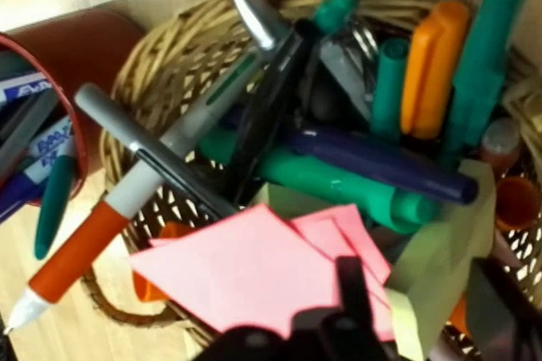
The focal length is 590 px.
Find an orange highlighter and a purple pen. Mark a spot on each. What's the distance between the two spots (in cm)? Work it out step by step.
Orange highlighter: at (439, 34), depth ~ 13.4 cm
Purple pen: at (364, 158), depth ~ 16.3 cm
Offset in the image plane ~ 2.8 cm
Depth offset = 16.3 - 13.4 = 2.9 cm
Straight-line distance = sqrt(offset in the image plane**2 + depth offset**2) = sqrt(2.8**2 + 2.9**2) = 4.0 cm
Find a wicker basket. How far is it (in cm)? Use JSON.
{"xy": [197, 43], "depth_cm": 19.5}
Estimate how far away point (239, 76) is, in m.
0.225
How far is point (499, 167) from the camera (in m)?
0.165
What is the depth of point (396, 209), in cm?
16.4
